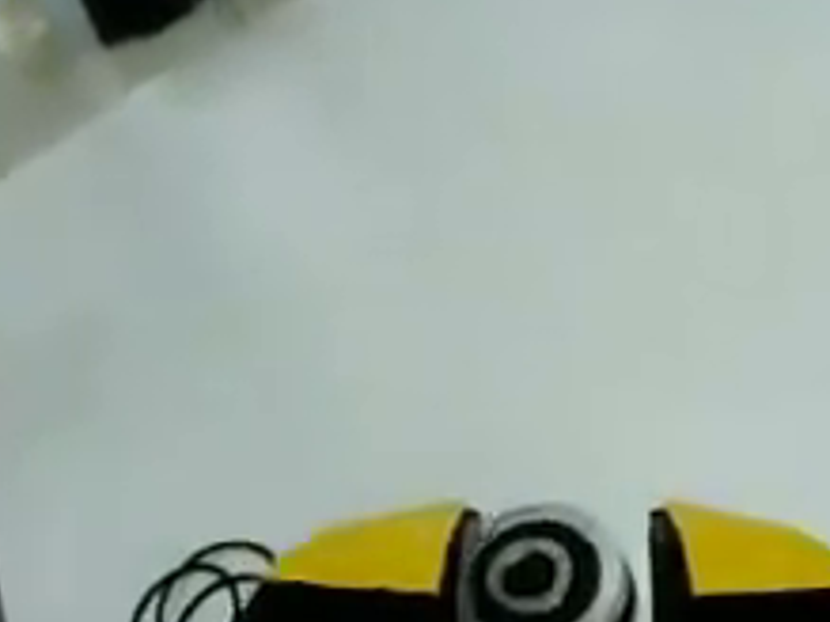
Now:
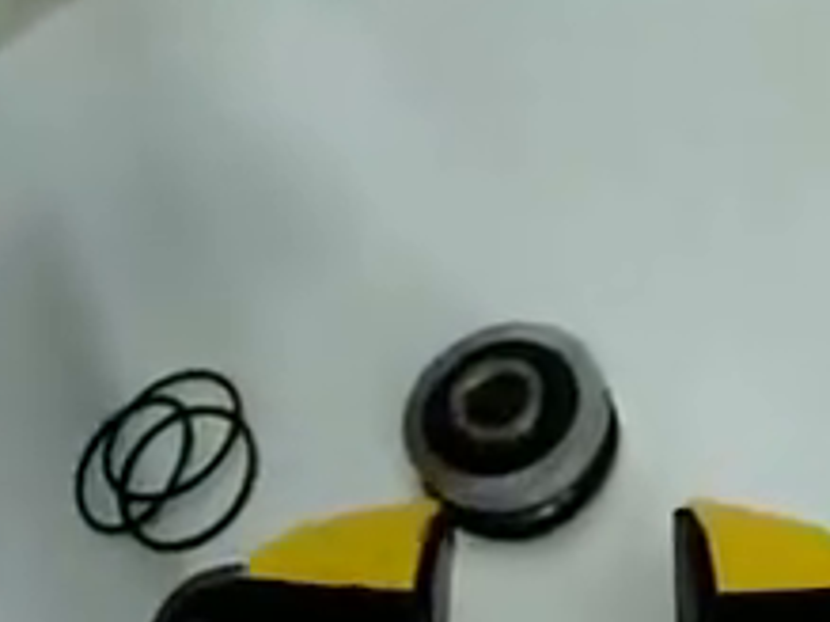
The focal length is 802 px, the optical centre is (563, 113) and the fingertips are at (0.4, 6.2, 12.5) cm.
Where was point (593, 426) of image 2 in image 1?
[614, 593]
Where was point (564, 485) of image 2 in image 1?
out of view
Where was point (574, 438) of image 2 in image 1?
[598, 606]
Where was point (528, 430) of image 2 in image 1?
[558, 603]
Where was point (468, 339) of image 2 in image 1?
[500, 519]
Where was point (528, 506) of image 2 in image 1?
out of view
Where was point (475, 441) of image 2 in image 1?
[513, 612]
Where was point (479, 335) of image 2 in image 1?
[509, 515]
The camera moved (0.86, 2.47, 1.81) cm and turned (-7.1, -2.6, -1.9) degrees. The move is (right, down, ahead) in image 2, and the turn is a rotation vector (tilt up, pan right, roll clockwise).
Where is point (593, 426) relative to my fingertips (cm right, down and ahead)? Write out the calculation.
Same point in image 1: (614, 593)
Lens distortion: too large to triangulate
Estimated depth ≈ 14.0 cm
Right of the camera ≈ 0.5 cm
Down from the camera ≈ 5.8 cm
From the fingertips = (right, down, depth) - fingertips = (0.5, 5.8, 14.0) - (0.4, 6.2, 12.5) = (0.1, -0.4, 1.5) cm
Would the fingertips close on that exact spot? maybe
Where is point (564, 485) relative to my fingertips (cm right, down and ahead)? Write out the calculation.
Same point in image 1: out of view, so can't triangulate
Estimated depth ≈ 13.6 cm
Right of the camera ≈ 0.0 cm
Down from the camera ≈ 6.8 cm
From the fingertips = (right, down, depth) - fingertips = (0.0, 6.8, 13.6) - (0.4, 6.2, 12.5) = (-0.4, 0.6, 1.1) cm
Would the fingertips close on that exact spot? maybe
